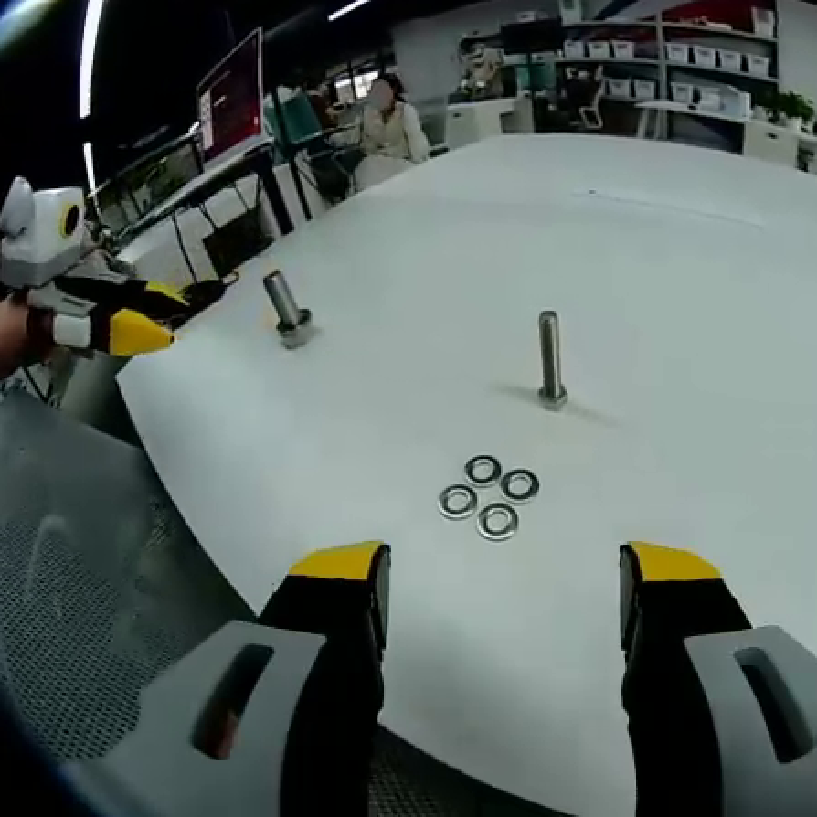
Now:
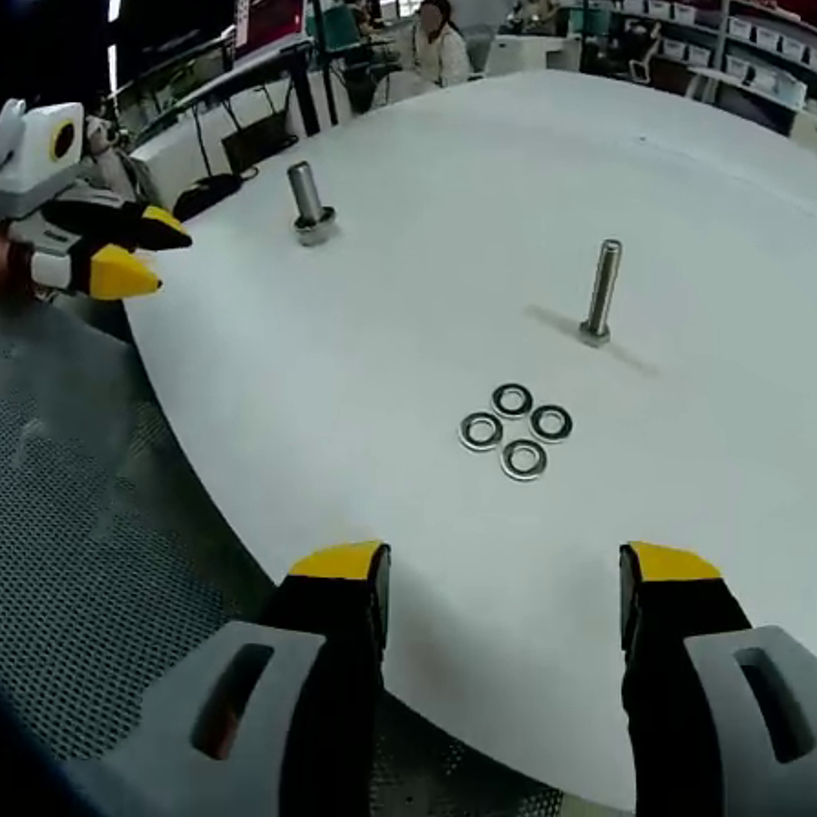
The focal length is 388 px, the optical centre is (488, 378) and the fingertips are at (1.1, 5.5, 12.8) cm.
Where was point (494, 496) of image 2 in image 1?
[474, 556]
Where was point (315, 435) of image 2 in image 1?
[312, 518]
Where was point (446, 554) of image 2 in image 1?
[437, 609]
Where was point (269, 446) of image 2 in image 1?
[272, 529]
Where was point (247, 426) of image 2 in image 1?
[251, 512]
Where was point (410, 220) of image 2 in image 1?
[380, 313]
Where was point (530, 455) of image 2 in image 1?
[503, 517]
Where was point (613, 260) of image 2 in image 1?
[552, 330]
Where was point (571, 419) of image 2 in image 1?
[537, 479]
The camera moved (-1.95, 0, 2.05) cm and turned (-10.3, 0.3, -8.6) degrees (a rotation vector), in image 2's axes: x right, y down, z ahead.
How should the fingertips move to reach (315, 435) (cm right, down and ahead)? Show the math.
Match in image 1: (312, 518)
Lens distortion: too large to triangulate
Depth by eye ≈ 17.6 cm
Right of the camera ≈ -8.6 cm
Down from the camera ≈ 2.8 cm
From the fingertips = (right, down, depth) − fingertips = (-8.6, 2.8, 17.6) − (1.1, 5.5, 12.8) = (-9.7, -2.7, 4.8) cm
If I closed now, would that point be between the fingertips? no
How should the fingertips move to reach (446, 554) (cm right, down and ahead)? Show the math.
Match in image 1: (437, 609)
Lens distortion: too large to triangulate
Depth by eye ≈ 14.1 cm
Right of the camera ≈ -1.7 cm
Down from the camera ≈ 6.9 cm
From the fingertips = (right, down, depth) − fingertips = (-1.7, 6.9, 14.1) − (1.1, 5.5, 12.8) = (-2.8, 1.4, 1.3) cm
If I closed now, would that point be between the fingertips? maybe
